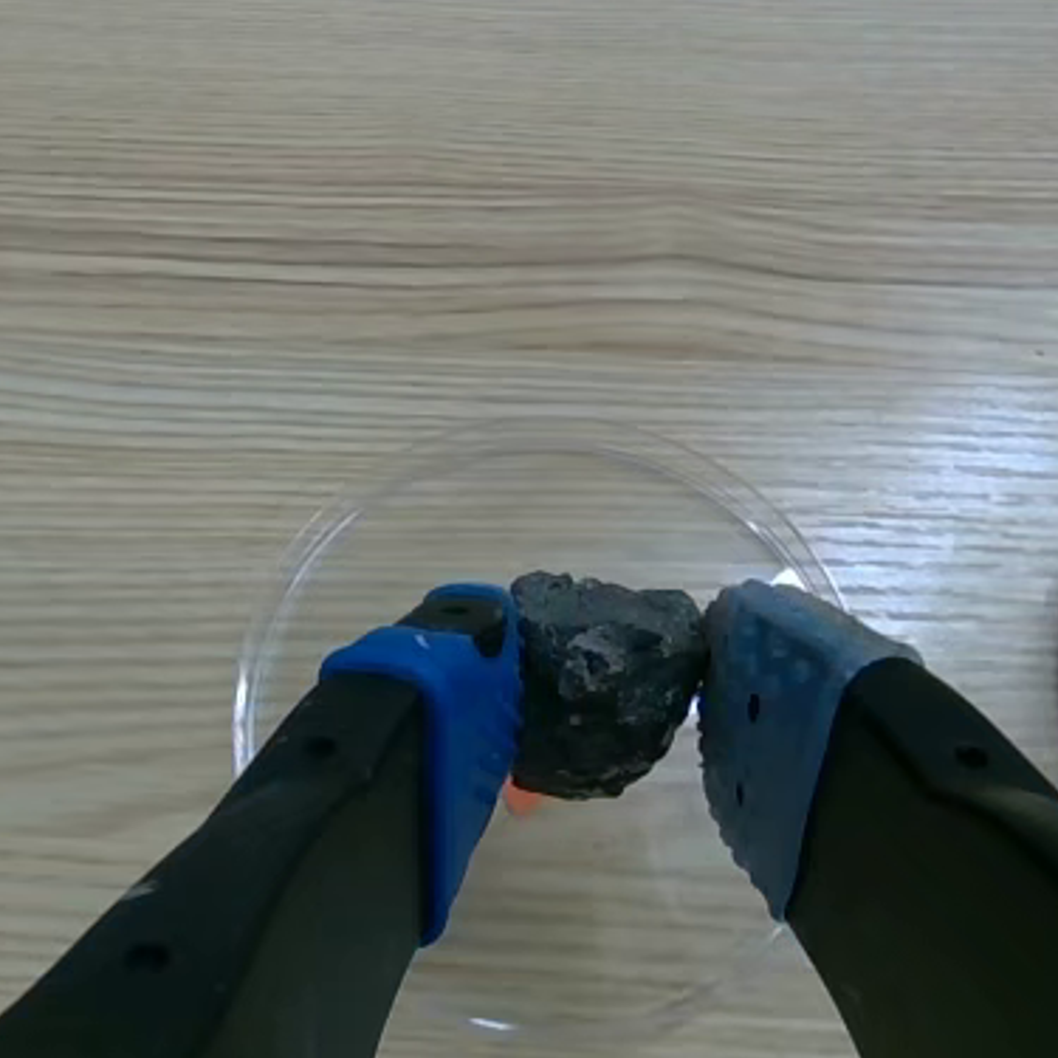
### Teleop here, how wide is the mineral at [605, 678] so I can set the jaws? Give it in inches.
0.9 in

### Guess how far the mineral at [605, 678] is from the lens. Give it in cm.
14.5 cm

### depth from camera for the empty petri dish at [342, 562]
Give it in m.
0.182 m

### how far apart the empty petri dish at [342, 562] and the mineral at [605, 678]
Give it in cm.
5.8 cm

